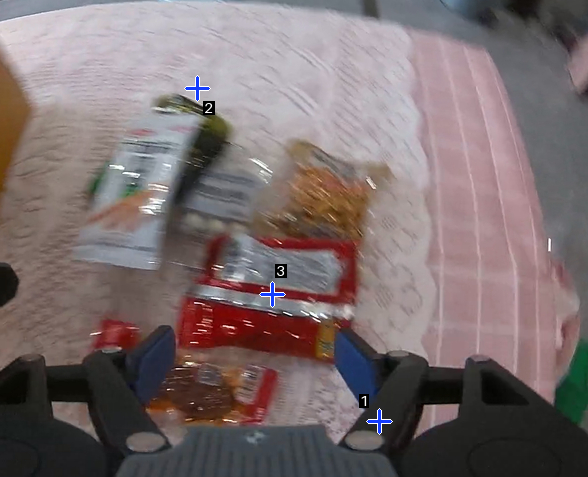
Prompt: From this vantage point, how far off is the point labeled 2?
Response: approx. 36.1 cm

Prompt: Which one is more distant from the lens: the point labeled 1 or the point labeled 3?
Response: the point labeled 3

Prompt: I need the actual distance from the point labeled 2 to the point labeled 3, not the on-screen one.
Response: approx. 24.1 cm

